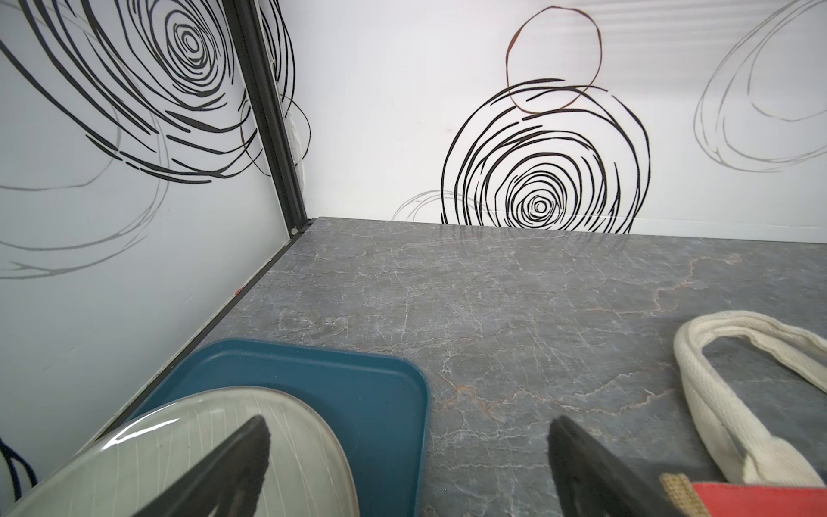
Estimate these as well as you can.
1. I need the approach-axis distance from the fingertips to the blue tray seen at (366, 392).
~104 millimetres
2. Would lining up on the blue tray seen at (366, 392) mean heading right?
no
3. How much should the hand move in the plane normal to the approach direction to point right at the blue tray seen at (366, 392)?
37 millimetres left; 109 millimetres down
